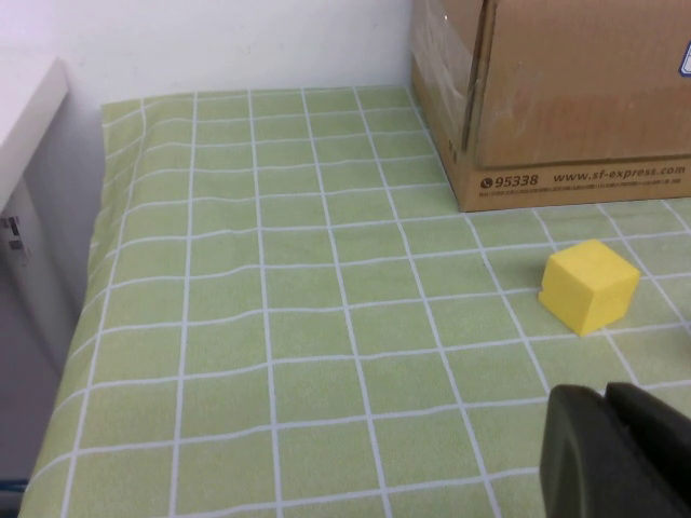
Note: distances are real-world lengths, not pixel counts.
(1) Distance of the spot at (381, 407) relative to the spot at (402, 460)?
Solution: 3.2cm
(2) Judge whether the spot at (642, 349) lies more than 50cm away from the camera. True or false?
Solution: false
(3) What depth would a depth sensor at the camera report for the spot at (402, 460)?
Solution: 31.8cm
(4) hey which is further back, the spot at (610, 452) or the spot at (381, 407)
Solution: the spot at (381, 407)
(5) The spot at (205, 194) vs the spot at (404, 95): is the first one nearer the camera? True or false?
Solution: true
